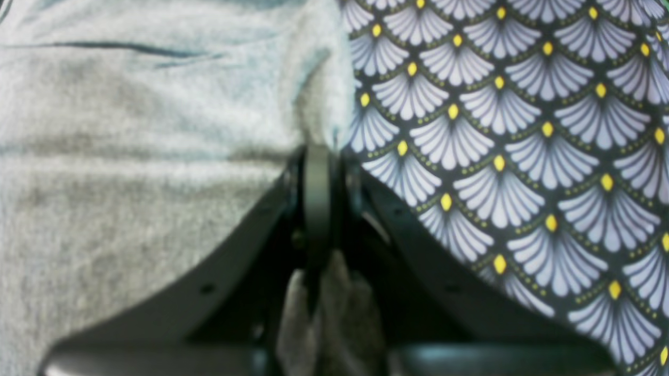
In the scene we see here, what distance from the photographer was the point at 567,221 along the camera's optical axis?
0.112 m

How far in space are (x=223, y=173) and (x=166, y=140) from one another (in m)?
0.027

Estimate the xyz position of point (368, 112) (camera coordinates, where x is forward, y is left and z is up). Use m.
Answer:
(0.130, -0.015, 0.033)

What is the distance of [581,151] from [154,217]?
17.1 cm

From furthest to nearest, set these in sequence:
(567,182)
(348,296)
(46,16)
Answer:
(46,16), (567,182), (348,296)

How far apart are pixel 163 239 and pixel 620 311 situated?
165 mm

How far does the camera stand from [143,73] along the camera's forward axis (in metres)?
0.126

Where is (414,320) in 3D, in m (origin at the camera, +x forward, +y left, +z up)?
(0.066, -0.018, -0.030)

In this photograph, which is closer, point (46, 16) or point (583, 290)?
point (583, 290)

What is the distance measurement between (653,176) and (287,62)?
156 millimetres

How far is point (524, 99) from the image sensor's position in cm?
12.8

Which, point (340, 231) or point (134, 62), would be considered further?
point (134, 62)

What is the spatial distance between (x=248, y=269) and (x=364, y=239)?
3.7 centimetres

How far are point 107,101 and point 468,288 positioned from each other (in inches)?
5.97

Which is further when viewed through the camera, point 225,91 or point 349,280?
point 225,91

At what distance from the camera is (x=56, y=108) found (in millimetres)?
127

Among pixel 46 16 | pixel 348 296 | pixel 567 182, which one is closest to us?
pixel 348 296

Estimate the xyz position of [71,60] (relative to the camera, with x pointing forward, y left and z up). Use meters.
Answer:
(0.135, 0.123, 0.060)

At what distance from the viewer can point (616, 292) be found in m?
0.104

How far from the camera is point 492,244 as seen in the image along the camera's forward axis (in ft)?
0.367

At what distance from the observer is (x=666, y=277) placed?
0.104 meters

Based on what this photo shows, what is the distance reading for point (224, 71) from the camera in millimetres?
126

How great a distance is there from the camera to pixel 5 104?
0.127 meters
